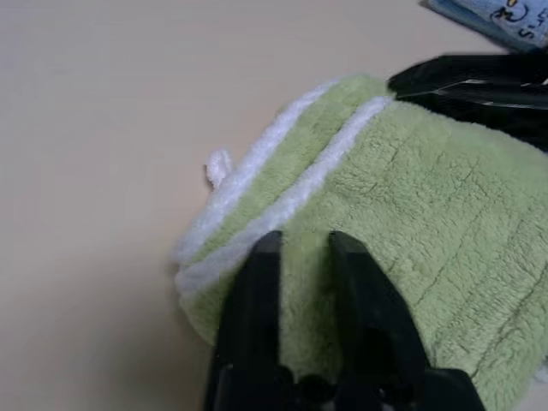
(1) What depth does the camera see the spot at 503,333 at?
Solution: 0.15 m.
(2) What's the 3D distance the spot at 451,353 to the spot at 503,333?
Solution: 0.03 m.
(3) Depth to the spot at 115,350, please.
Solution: 0.12 m.
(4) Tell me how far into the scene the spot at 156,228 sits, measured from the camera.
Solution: 0.15 m.
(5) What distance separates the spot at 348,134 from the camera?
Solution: 0.18 m.
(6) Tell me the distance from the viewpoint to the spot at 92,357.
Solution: 0.12 m.
